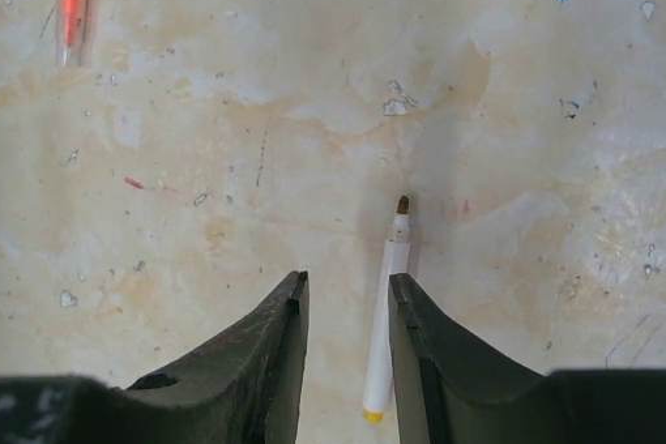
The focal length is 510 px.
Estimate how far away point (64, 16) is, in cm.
19.6
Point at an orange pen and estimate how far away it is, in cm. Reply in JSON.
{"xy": [65, 41], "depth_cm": 20.0}
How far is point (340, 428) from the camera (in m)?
0.209
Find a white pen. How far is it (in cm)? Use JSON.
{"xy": [396, 250], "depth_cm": 18.3}
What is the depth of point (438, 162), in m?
0.179
